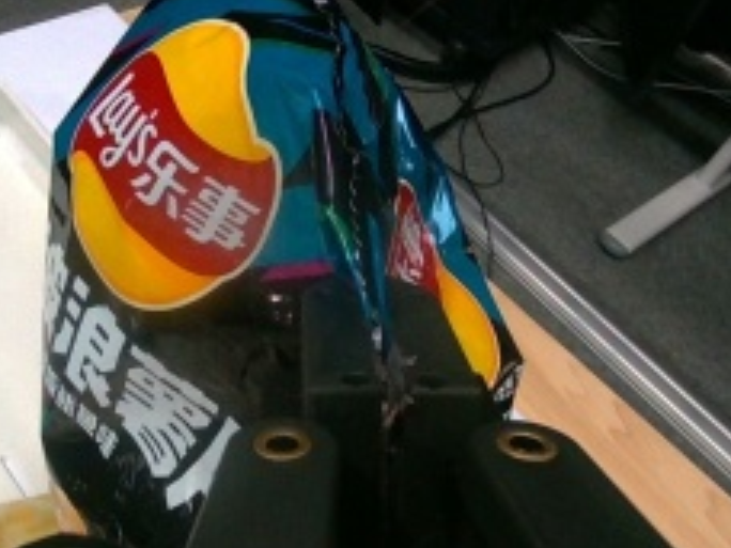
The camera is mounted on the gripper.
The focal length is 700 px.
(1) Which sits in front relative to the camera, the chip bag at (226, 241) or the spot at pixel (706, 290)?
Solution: The chip bag at (226, 241).
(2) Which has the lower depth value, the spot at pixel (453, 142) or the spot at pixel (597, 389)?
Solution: The spot at pixel (597, 389).
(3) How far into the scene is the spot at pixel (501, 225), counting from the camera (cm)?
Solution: 141.0 cm.
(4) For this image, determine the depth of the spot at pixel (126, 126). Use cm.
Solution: 13.5 cm.
